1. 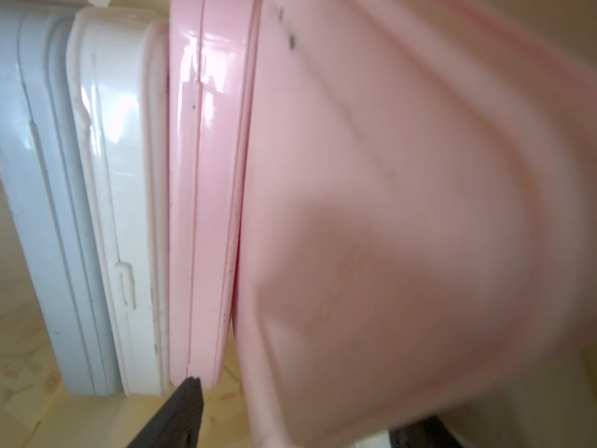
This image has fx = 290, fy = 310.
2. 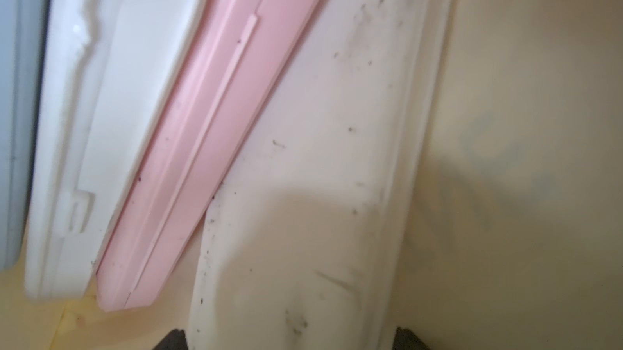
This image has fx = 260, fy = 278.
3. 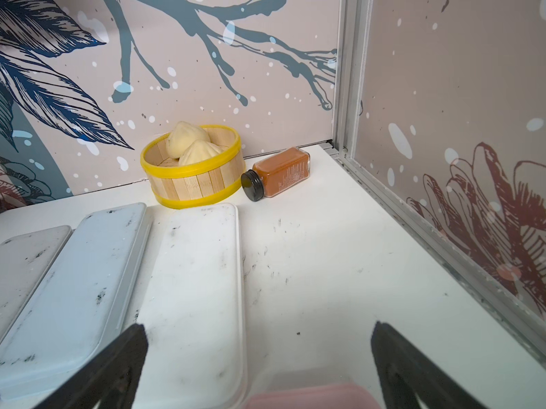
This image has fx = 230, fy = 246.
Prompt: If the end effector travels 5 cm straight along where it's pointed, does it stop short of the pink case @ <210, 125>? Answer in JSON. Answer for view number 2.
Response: {"estimate": false}

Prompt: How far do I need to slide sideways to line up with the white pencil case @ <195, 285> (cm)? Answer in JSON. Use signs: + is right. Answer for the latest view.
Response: {"right_cm": -6.0}

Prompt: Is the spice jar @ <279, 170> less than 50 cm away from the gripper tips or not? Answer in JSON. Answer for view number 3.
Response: {"estimate": true}

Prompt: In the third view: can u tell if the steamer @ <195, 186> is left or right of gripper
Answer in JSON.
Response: {"estimate": "left"}

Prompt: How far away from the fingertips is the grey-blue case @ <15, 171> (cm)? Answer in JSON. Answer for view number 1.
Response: {"estimate_cm": 12.7}

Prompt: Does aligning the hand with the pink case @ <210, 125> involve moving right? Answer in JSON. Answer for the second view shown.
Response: {"estimate": false}

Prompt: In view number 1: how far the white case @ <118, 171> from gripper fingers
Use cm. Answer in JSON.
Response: {"estimate_cm": 9.6}

